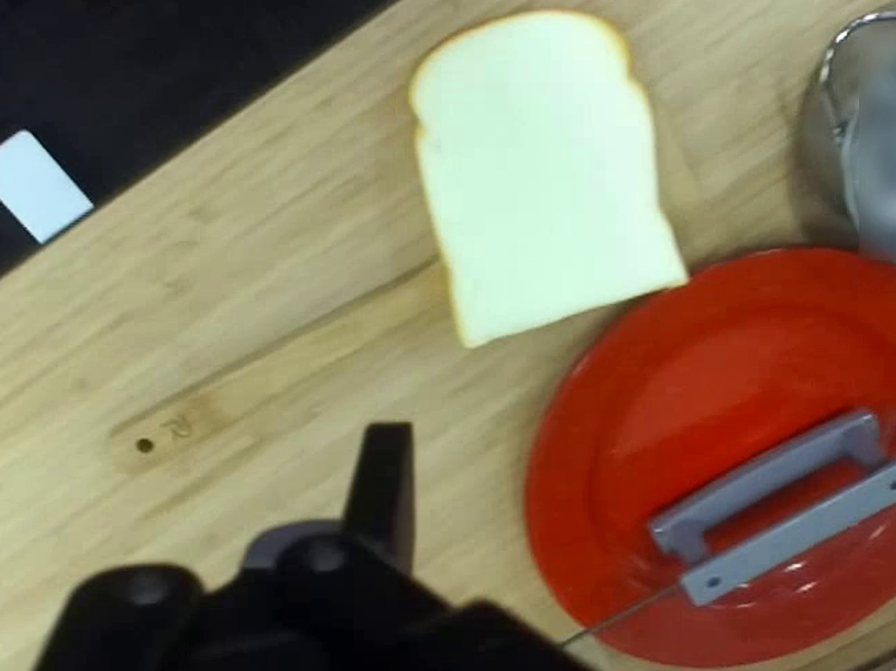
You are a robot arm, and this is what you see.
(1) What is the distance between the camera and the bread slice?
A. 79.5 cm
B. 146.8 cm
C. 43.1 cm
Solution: C
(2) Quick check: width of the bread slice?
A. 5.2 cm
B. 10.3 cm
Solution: B
